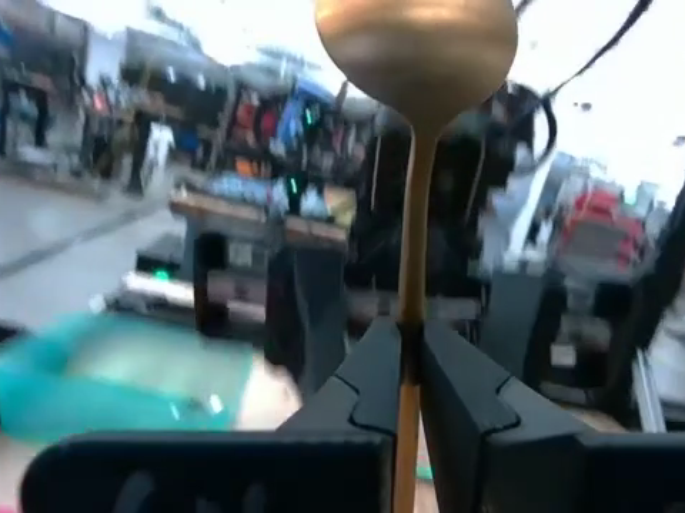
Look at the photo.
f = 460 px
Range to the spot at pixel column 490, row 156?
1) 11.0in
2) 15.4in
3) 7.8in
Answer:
3) 7.8in
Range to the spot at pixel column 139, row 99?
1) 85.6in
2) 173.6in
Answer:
2) 173.6in
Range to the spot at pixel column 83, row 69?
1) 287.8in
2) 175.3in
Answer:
2) 175.3in
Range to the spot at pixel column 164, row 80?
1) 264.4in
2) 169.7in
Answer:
2) 169.7in
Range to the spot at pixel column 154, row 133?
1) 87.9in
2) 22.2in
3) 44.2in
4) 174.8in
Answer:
4) 174.8in
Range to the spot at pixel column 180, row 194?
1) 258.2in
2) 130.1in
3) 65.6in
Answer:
3) 65.6in
